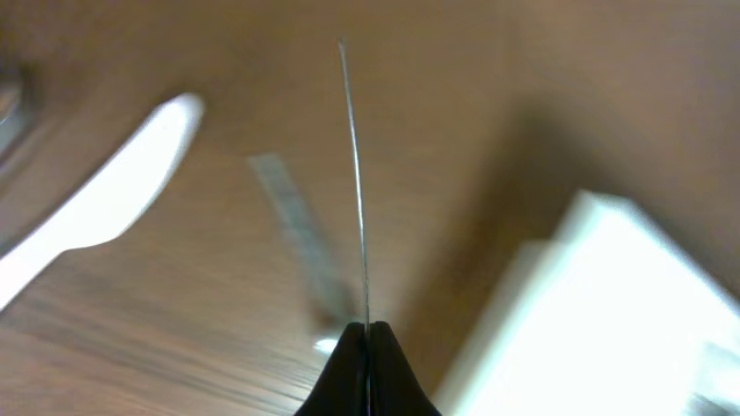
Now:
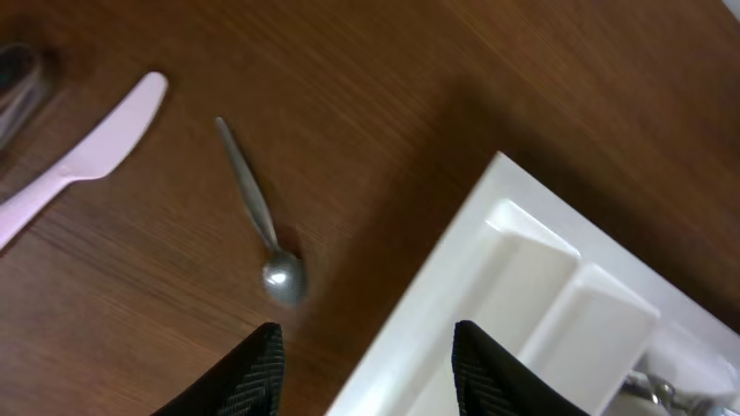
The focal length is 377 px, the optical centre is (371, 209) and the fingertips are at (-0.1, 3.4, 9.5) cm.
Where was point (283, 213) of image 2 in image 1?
[340, 267]
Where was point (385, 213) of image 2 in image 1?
[450, 257]
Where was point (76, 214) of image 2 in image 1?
[76, 290]
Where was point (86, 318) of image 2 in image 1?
out of view
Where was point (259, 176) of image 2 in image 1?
[312, 224]
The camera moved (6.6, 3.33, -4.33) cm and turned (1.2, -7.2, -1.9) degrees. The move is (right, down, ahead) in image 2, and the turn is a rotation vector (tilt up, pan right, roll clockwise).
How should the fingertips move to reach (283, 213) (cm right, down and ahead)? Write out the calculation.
Same point in image 1: (340, 267)
Lens distortion: small
Corrected for the turn = (340, 267) rotated by (-1.2, 7.2, 1.9) degrees = (385, 275)
Shift in x = 385 - 283 = 102 px
Pixels from centre = 385 - 371 = 14 px
Depth = (focal length * move right - pixels from centre * move ahead) / shift = (377 * 6.6 - 14 * (-4.33)) / 102 = (2488.2 - (-60.62)) / 102 = 2548.82 / 102 = 25.0 cm
Right of the camera = (x - centre x) * depth / focal length = (283 - 371) * 25.0 / 377 = -5.8 cm
Down from the camera = (y - centre y) * depth / focal length = (213 - 209) * 25.0 / 377 = 0.3 cm
Offset = (right, down, depth) - fingertips = (-5.8, 0.3, 25.0) - (-0.1, 3.4, 9.5) = (-5.7, -3.1, 15.5) cm
Would the fingertips close on that exact spot? no
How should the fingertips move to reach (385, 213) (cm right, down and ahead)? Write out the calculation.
Same point in image 1: (450, 257)
Lens distortion: small
Corrected for the turn = (450, 257) rotated by (-1.2, 7.2, 1.9) degrees = (500, 270)
Shift in x = 500 - 385 = 115 px
Pixels from centre = 500 - 371 = 129 px
Depth = (focal length * move right - pixels from centre * move ahead) / shift = (377 * 6.6 - 129 * (-4.33)) / 115 = (2488.2 - (-558.57)) / 115 = 3046.77 / 115 = 26.5 cm
Right of the camera = (x - centre x) * depth / focal length = (385 - 371) * 26.5 / 377 = 1.0 cm
Down from the camera = (y - centre y) * depth / focal length = (213 - 209) * 26.5 / 377 = 0.3 cm
Offset = (right, down, depth) - fingertips = (1.0, 0.3, 26.5) - (-0.1, 3.4, 9.5) = (1.1, -3.1, 17.0) cm
Would the fingertips close on that exact spot? no
